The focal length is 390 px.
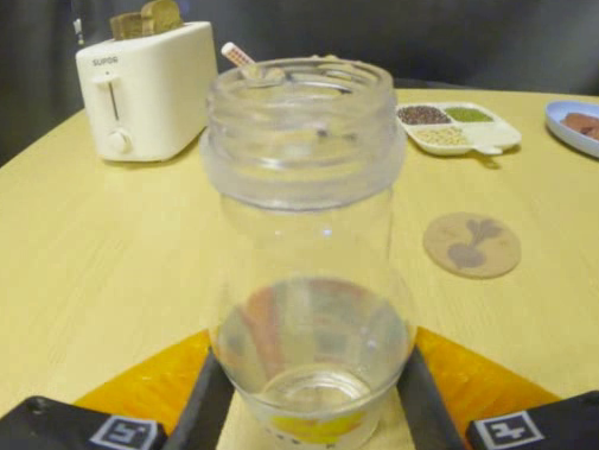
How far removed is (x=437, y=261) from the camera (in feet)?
0.967

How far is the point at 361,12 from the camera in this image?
2.131ft

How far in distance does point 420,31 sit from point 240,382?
78.8 cm

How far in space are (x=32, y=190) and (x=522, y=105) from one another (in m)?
0.759

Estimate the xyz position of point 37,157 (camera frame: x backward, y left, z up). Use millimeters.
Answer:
(-478, 394, 100)

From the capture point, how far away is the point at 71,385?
20.8cm

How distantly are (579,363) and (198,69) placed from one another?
520 mm

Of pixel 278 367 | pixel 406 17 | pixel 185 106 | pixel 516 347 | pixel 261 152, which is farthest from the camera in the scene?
pixel 406 17

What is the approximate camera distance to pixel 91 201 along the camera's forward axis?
0.381m

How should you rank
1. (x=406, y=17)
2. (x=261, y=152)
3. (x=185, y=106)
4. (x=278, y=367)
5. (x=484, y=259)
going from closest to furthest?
1. (x=261, y=152)
2. (x=278, y=367)
3. (x=484, y=259)
4. (x=185, y=106)
5. (x=406, y=17)

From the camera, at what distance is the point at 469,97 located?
0.580 m

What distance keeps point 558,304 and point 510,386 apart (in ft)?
0.663

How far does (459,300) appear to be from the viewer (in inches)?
10.30

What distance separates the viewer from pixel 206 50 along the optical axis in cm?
44.9

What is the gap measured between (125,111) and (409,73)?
59.3 cm

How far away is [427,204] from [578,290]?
0.170m

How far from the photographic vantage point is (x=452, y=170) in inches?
15.89

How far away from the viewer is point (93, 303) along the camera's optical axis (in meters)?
0.268

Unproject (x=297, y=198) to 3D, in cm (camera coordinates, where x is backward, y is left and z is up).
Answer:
(-7.3, 0.0, 0.6)

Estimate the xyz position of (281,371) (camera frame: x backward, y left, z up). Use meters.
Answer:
(-0.106, 0.006, -0.049)

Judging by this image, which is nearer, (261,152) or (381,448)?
(261,152)

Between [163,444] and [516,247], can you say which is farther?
[516,247]

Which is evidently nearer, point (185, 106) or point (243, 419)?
point (243, 419)
